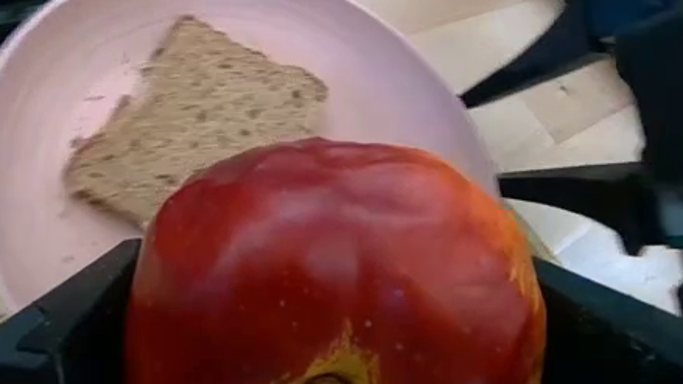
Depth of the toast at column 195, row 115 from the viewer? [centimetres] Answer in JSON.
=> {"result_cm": 19.5}
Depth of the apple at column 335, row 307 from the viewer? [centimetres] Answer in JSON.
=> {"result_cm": 7.1}
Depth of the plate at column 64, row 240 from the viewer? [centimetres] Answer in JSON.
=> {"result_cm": 15.4}
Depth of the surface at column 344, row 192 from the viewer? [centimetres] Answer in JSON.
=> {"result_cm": 7.7}
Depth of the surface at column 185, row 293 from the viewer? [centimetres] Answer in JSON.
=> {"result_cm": 7.1}
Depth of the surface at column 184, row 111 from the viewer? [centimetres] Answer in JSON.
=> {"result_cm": 19.4}
